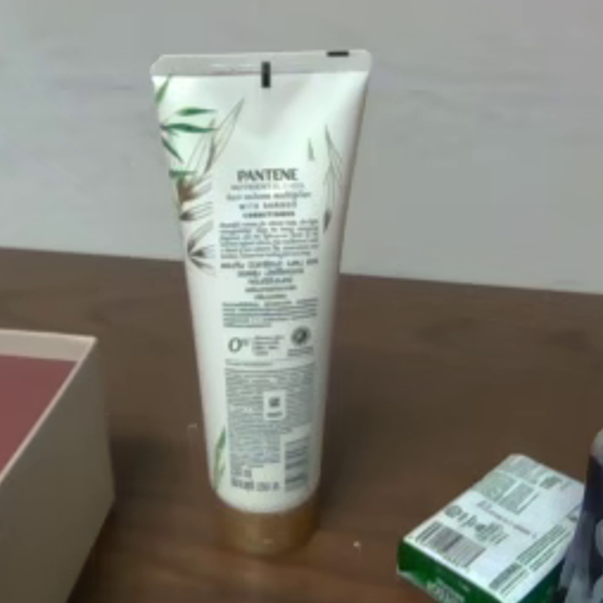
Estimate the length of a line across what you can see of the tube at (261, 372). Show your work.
Physical span ~ 20.9 cm
Opposite edges: (261, 53), (261, 554)
Span in the image = 554 - 53 = 501 px
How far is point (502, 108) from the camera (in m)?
0.522
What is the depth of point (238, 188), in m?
0.276
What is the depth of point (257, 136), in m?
0.270
